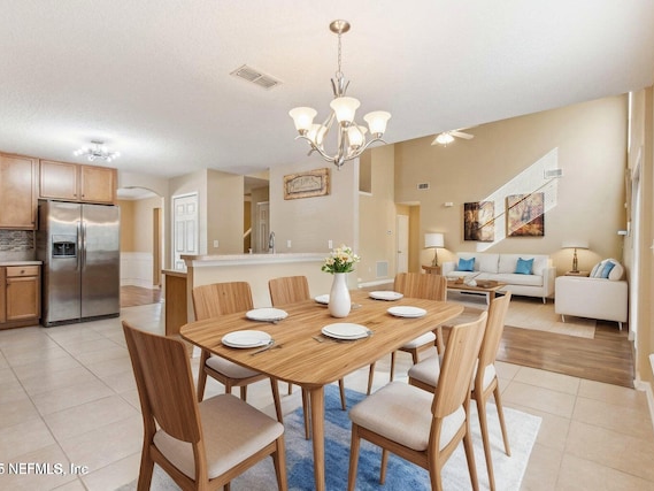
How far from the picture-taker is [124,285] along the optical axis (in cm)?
884

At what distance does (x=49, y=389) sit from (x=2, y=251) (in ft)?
11.2

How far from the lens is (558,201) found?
6.86m

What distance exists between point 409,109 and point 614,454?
9.11 feet

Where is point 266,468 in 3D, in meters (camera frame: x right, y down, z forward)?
(-0.31, 1.13, 1.76)

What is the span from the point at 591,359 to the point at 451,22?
3.32 meters

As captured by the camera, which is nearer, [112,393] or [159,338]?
[159,338]

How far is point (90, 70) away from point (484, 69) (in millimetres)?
2714

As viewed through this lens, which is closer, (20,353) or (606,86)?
(606,86)

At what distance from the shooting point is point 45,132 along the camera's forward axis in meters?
3.75

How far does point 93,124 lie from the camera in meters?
3.52

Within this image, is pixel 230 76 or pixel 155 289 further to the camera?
pixel 155 289

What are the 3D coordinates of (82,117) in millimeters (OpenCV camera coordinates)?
(-2336, -1217, 3324)

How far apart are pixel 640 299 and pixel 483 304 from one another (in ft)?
12.4

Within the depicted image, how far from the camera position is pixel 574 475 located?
1708 millimetres

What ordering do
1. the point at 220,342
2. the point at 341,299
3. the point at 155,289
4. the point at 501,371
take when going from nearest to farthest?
1. the point at 220,342
2. the point at 341,299
3. the point at 501,371
4. the point at 155,289

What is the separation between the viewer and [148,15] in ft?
5.95

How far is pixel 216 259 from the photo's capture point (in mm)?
3437

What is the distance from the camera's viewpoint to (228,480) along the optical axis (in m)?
1.16

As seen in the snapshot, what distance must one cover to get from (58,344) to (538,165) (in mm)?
8485

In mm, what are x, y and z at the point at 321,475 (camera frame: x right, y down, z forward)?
(-20, 817, 1229)

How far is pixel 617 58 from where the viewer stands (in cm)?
217

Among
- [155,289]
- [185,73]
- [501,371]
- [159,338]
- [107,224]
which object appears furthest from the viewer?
[155,289]
